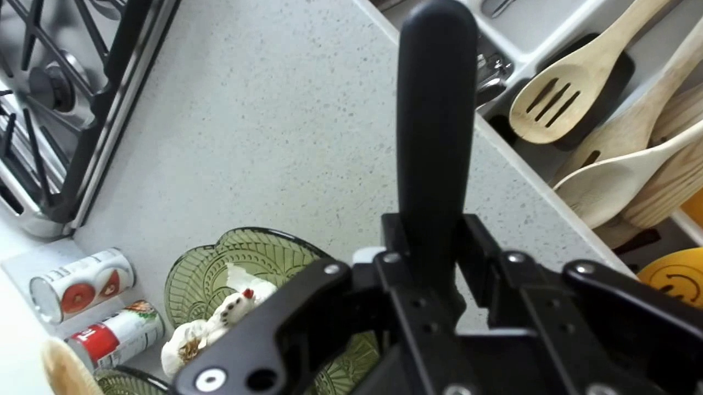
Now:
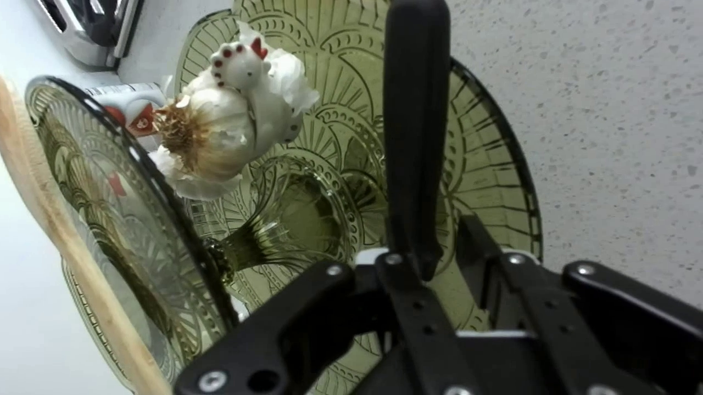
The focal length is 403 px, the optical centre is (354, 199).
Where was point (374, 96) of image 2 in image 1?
hidden
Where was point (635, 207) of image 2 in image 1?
hidden
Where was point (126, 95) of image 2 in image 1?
[93, 268]
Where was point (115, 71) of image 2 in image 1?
[71, 237]
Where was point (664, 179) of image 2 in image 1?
hidden
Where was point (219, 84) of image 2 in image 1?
[225, 324]
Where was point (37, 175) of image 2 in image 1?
out of view
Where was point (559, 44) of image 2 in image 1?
hidden
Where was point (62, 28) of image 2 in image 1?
[20, 212]
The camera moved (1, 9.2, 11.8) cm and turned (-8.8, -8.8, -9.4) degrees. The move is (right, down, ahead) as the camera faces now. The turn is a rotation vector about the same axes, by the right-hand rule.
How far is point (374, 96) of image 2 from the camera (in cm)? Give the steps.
Same point in image 1: hidden, so can't triangulate
Estimated depth ≈ 21.5 cm
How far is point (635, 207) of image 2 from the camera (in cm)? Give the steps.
Same point in image 1: hidden, so can't triangulate
Estimated depth ≈ 25.1 cm
